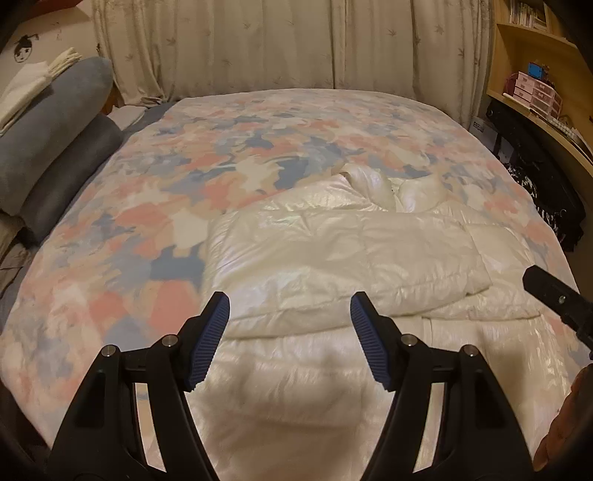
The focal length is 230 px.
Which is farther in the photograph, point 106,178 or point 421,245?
point 106,178

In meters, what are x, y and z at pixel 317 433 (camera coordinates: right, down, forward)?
(0.023, 0.199, 0.168)

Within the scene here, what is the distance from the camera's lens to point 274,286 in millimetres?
244

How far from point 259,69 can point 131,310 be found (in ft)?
5.472

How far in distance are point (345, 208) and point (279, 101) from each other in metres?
0.918

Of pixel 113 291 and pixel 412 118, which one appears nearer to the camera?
pixel 113 291

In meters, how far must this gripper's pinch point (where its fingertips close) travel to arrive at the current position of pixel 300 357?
0.132

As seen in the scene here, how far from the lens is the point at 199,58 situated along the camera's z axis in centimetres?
122.8

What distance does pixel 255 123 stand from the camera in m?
0.796

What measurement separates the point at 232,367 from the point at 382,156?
67.0 centimetres

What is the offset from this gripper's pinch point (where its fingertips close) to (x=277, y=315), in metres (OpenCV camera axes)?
(-0.018, 0.047, 0.099)

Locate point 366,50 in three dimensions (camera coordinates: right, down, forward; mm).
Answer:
(488, -1274, 1108)

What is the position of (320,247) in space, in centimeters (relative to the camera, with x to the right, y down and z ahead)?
(3.1, 1.2, 28.3)

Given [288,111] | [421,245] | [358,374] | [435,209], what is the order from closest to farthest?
1. [358,374]
2. [421,245]
3. [435,209]
4. [288,111]

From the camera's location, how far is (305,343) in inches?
9.19

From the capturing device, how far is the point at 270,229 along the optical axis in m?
0.320

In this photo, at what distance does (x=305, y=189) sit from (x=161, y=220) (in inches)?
12.66

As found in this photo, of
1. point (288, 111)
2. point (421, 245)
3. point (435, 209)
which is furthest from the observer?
point (288, 111)

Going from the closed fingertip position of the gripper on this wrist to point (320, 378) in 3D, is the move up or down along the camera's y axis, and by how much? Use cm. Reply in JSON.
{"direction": "down", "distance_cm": 11.3}

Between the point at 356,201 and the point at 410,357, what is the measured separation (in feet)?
1.123

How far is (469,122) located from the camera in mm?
1134

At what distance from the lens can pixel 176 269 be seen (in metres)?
0.354

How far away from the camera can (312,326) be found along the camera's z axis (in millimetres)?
232

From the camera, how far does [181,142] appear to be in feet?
2.327

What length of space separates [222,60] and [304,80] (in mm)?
640

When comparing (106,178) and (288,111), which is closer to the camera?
(106,178)

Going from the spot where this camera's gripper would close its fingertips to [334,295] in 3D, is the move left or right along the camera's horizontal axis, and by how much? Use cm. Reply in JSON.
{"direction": "right", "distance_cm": 4.2}
